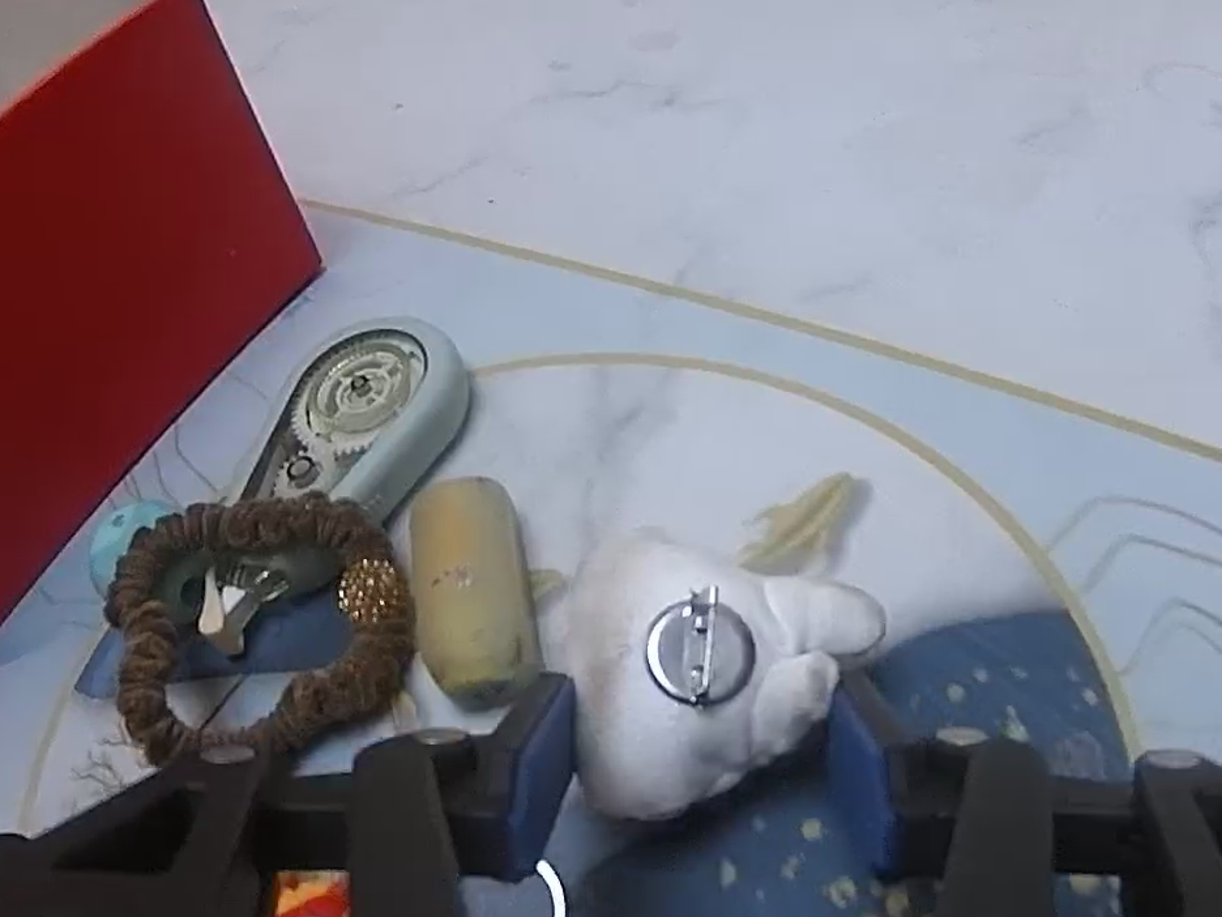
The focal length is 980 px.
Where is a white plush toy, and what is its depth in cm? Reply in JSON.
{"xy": [650, 753], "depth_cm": 13.8}
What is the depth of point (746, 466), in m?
0.22
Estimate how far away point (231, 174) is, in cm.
24.7
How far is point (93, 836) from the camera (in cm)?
6.9
